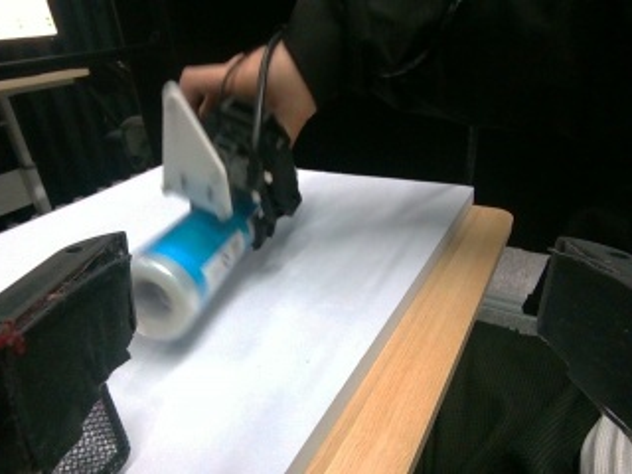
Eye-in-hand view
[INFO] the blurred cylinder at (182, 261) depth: 281 mm.
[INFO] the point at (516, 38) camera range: 305 mm.
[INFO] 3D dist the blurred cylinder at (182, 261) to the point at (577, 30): 307 mm.
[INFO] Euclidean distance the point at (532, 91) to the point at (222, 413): 312 mm.
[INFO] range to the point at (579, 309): 83 mm.
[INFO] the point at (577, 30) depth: 295 mm.
